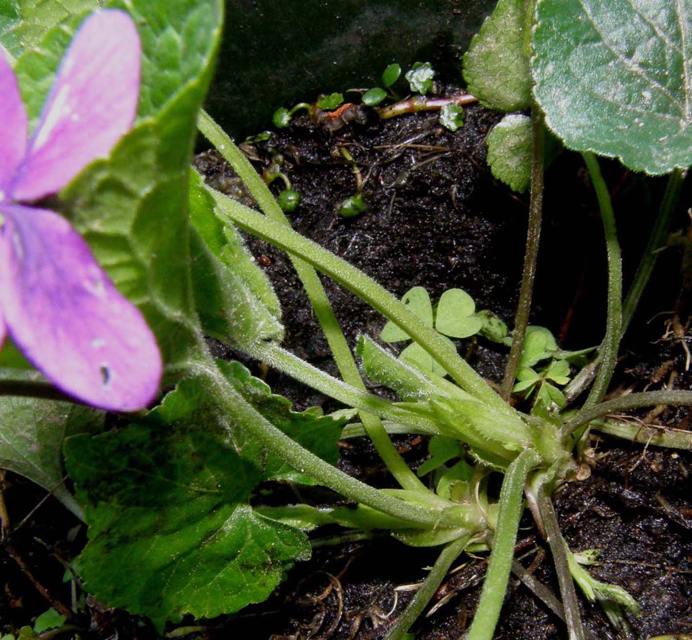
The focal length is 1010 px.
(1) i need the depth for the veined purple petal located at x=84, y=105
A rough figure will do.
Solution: 86 mm
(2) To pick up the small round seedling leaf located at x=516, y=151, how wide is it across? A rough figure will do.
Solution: 10 mm
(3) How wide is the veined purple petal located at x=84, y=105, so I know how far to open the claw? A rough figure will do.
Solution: 7 mm
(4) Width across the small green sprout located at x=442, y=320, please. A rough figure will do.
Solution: 15 mm
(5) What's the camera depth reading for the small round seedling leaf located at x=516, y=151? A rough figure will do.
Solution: 144 mm
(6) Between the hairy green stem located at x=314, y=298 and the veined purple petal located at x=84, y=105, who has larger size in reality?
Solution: The hairy green stem
